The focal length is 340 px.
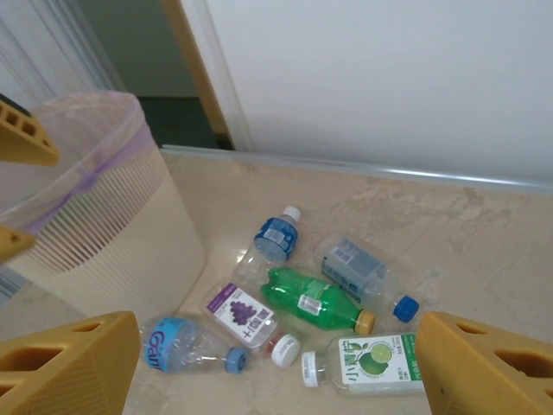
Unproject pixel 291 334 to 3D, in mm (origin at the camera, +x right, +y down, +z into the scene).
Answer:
(24, 181, 478)

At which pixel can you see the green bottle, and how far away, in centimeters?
[315,298], 44.9 centimeters

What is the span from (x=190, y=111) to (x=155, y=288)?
2.569 m

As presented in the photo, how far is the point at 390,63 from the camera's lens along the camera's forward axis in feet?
1.971

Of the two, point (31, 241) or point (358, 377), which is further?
point (358, 377)

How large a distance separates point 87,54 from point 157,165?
50.7cm

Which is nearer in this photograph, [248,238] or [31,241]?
[31,241]

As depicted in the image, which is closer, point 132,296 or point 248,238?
point 132,296

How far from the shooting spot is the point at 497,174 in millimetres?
655

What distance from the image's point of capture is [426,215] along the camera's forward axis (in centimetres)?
57.8

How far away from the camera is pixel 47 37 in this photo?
71.3 centimetres

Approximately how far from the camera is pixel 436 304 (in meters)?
0.467

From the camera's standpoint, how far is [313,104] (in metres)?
0.734

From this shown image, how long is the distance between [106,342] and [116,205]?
348 millimetres

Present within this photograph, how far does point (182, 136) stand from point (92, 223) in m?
2.313

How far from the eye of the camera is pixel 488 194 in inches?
22.77

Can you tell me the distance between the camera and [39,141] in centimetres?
25.9

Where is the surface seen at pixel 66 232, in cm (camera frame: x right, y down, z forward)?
(-22.8, 2.9, 36.9)
